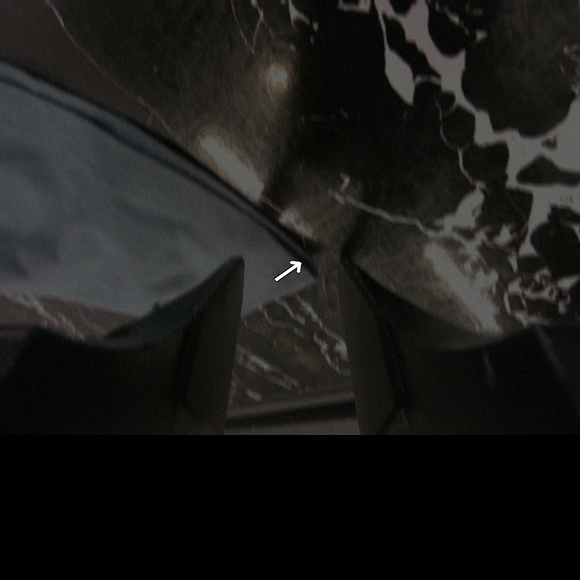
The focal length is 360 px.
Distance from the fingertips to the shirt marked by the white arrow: 8 mm.
